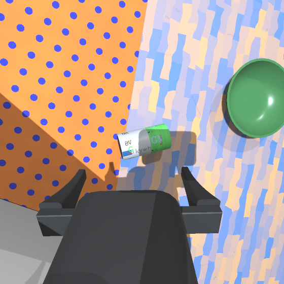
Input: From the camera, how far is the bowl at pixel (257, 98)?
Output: around 0.285 meters
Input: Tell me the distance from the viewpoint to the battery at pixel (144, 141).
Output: around 0.226 meters
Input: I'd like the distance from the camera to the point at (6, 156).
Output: around 0.228 meters
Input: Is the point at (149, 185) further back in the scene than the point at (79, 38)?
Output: yep
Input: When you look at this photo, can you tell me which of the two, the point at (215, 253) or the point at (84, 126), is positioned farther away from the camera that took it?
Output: the point at (215, 253)
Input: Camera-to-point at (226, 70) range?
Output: around 0.275 meters
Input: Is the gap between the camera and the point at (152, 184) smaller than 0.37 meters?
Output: yep
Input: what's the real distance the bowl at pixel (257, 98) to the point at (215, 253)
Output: around 0.244 meters
